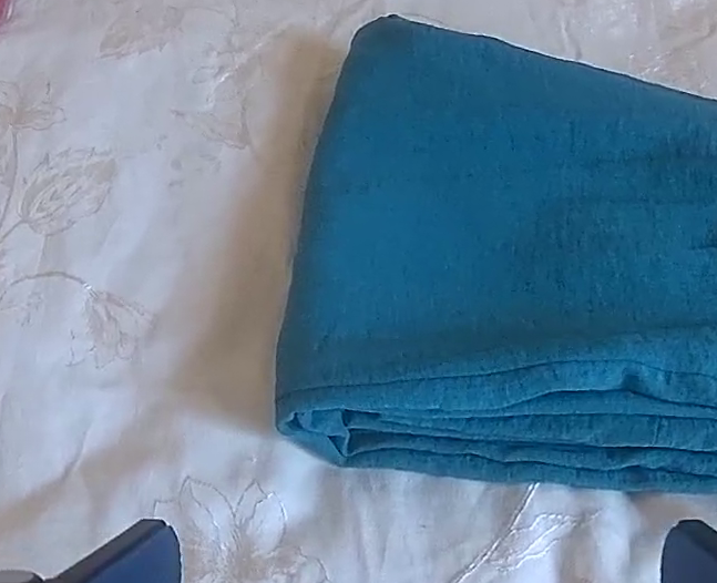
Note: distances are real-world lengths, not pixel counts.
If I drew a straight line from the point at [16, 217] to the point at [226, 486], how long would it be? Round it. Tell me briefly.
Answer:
It comes to 0.20 meters.
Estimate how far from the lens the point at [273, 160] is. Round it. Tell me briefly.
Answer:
Approximately 0.45 meters.
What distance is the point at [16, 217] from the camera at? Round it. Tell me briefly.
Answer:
Around 0.43 meters.
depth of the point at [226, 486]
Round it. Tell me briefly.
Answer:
Approximately 0.35 meters.
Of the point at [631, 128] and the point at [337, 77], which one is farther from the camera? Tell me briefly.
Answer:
It's the point at [337, 77].
